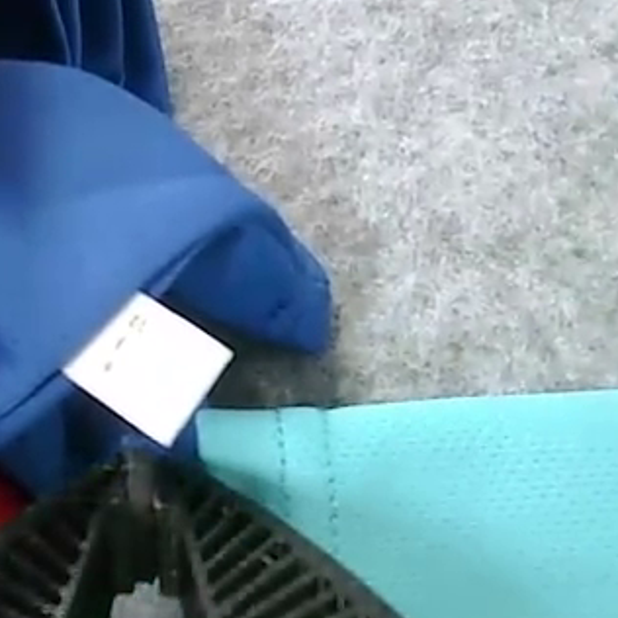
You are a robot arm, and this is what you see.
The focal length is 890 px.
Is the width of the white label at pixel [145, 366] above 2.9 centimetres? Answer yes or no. no
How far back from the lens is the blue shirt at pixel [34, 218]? around 11.4 centimetres
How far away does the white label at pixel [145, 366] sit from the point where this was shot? around 10.8 centimetres
